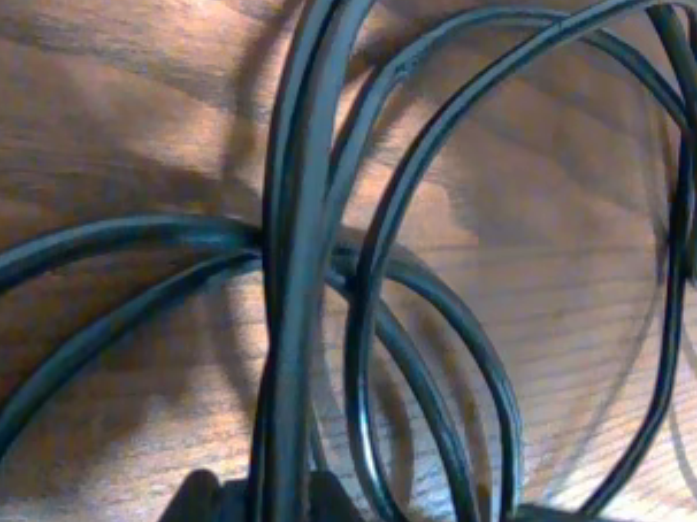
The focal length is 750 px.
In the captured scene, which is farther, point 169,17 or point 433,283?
point 433,283

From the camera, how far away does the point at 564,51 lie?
174 millimetres

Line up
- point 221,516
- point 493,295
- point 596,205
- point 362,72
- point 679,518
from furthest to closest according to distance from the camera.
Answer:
point 679,518 → point 596,205 → point 493,295 → point 362,72 → point 221,516

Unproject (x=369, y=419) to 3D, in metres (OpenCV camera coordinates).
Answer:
(0.003, 0.026, 0.126)

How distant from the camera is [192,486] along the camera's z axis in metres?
0.085

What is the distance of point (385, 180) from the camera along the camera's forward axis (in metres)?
0.135

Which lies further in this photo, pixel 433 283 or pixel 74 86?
pixel 433 283

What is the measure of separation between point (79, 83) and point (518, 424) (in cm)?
11.8

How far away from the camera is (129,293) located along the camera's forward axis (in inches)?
3.96

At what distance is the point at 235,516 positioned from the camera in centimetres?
8.5

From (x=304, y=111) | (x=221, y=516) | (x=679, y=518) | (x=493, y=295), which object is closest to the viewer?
(x=221, y=516)

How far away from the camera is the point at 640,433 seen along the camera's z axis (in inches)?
8.89

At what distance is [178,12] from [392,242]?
0.166 ft

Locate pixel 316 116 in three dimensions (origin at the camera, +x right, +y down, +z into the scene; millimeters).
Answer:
(-5, -20, 104)

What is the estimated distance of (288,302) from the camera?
9.7 centimetres

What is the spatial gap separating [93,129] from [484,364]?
9.4 centimetres

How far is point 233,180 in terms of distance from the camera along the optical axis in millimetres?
111

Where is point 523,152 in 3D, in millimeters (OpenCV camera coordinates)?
(37, -24, 168)

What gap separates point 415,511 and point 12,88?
0.364 ft

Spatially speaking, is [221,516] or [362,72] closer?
[221,516]

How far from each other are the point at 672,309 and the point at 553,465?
0.069m

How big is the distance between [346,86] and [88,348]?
6.0 cm

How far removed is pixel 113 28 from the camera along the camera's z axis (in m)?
0.094
